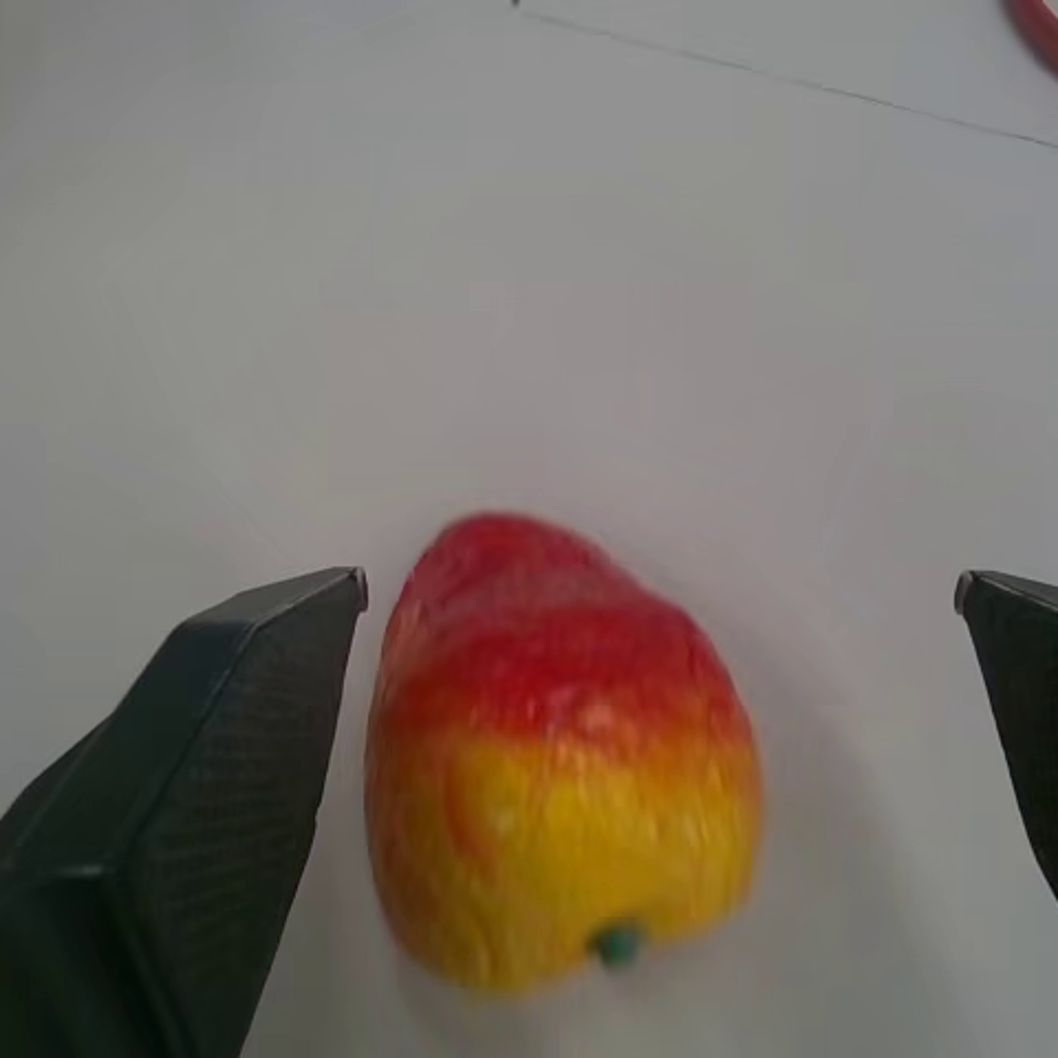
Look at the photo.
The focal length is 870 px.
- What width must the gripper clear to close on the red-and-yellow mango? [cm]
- Close to 4.7 centimetres.
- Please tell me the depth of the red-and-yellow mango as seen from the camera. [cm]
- Its depth is about 9.1 centimetres.
